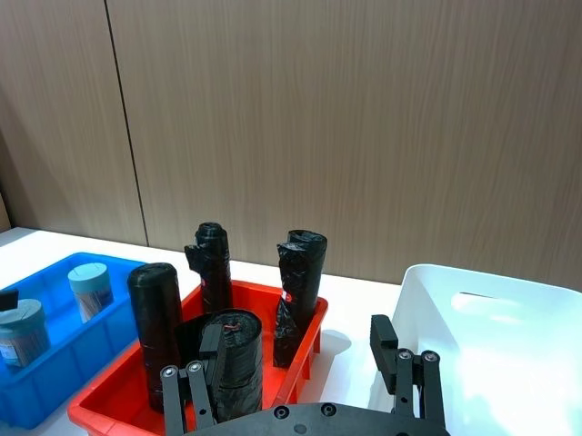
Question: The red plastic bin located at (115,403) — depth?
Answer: Around 34.5 centimetres.

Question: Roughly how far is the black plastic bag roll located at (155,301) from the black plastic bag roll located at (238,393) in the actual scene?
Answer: Around 12.5 centimetres.

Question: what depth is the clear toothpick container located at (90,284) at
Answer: Around 47.9 centimetres.

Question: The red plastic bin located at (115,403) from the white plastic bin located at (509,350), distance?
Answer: Around 44.3 centimetres.

